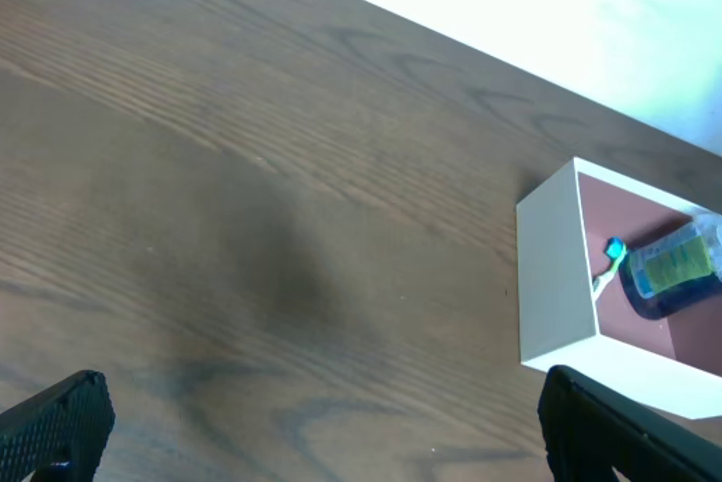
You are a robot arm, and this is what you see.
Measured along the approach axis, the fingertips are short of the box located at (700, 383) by 0.211 m.
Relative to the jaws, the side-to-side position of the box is 0.322 m right.
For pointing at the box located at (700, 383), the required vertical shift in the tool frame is down.
